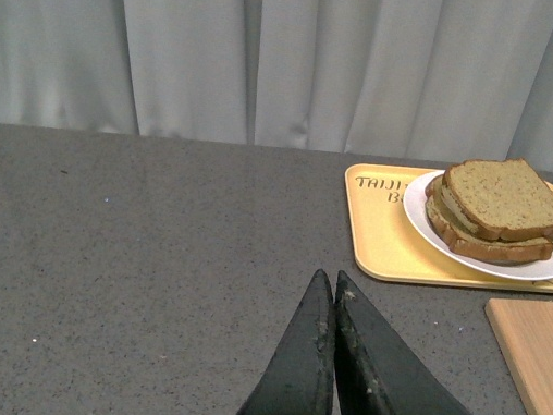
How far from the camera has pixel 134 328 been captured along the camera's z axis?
398 millimetres

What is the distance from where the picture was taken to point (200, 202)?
1.846 ft

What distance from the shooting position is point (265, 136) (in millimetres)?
684

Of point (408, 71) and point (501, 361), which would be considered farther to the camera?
point (408, 71)

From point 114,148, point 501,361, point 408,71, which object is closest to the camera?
point 501,361

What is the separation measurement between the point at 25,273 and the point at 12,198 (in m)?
0.149

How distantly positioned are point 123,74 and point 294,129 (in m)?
0.270

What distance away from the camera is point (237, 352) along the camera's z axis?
0.383 m

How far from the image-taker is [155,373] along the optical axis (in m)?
0.362

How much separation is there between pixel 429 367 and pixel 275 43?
0.439 m

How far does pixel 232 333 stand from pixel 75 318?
5.74 inches

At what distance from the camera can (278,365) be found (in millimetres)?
68

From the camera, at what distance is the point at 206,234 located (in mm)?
512

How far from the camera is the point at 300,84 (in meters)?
0.626

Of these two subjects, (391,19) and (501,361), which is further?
(391,19)

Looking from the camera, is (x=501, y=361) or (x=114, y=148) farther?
(x=114, y=148)

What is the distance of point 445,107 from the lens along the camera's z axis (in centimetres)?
63.3

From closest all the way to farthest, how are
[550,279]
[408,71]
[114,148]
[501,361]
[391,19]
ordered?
[501,361], [550,279], [391,19], [408,71], [114,148]

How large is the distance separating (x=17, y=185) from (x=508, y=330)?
0.601 m

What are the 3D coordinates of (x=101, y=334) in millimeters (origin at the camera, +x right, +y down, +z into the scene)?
(-156, 114, 390)

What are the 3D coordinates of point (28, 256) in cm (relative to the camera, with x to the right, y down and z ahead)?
(-26.5, 5.2, 46.7)

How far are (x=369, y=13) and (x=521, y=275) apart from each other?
37.1cm

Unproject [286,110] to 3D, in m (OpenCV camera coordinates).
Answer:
(0.016, -0.146, 0.654)
